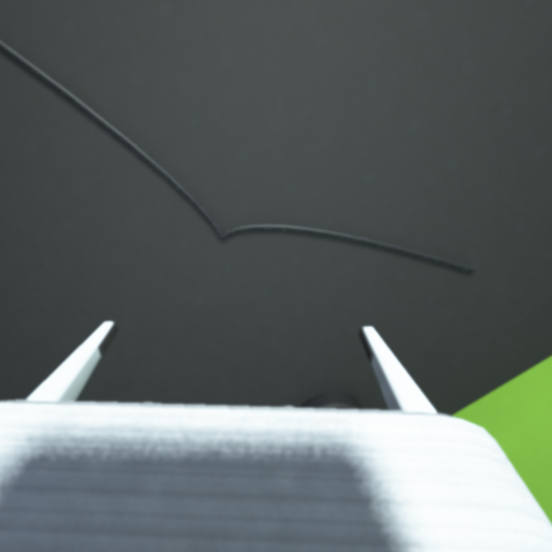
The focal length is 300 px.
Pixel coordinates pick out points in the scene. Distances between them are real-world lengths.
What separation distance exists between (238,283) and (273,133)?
14.8 cm

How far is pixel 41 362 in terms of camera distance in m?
0.350

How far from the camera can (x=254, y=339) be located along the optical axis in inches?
13.81

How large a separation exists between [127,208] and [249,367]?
0.763 feet

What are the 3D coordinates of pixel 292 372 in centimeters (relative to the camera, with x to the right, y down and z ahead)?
(1.8, 11.9, 38.3)

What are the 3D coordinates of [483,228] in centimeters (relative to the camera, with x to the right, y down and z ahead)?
(19.2, -4.6, 29.4)

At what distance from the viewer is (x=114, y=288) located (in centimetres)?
30.1

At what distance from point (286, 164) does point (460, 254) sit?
19.4 cm

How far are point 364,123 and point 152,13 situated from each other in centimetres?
17.3

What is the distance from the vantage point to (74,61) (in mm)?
196

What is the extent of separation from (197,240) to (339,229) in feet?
0.445

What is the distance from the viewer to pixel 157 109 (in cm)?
21.8

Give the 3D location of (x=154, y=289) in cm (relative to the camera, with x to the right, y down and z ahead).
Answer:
(-12.9, 1.4, 30.5)

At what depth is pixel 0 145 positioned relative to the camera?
221 millimetres

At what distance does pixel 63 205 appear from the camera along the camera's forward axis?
0.825ft

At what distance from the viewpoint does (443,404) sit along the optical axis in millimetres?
432

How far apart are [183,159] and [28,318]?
25.8 centimetres

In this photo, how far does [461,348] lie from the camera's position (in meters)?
0.377
